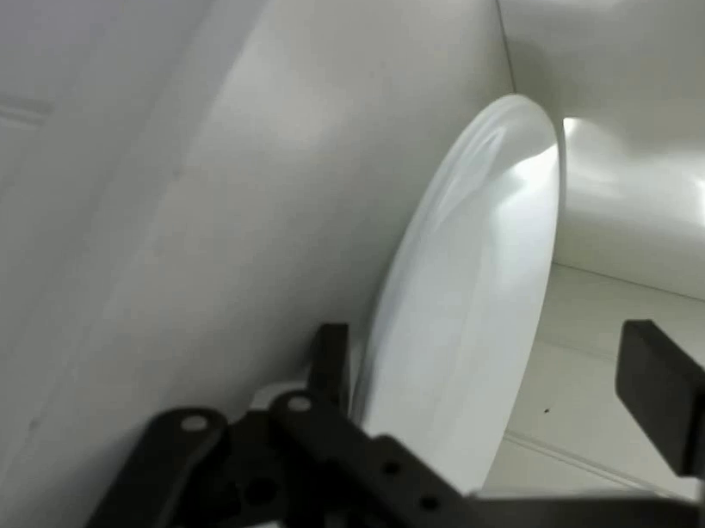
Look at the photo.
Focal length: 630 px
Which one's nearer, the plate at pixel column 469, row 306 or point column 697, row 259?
The plate at pixel column 469, row 306
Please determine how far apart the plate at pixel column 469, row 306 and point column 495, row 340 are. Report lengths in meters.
Around 0.037 metres
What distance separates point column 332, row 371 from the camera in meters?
Around 0.132 metres
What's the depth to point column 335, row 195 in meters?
Around 0.149 metres
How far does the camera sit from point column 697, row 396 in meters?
Around 0.124 metres
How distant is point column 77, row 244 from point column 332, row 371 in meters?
Around 0.055 metres
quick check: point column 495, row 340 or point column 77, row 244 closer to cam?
Point column 77, row 244
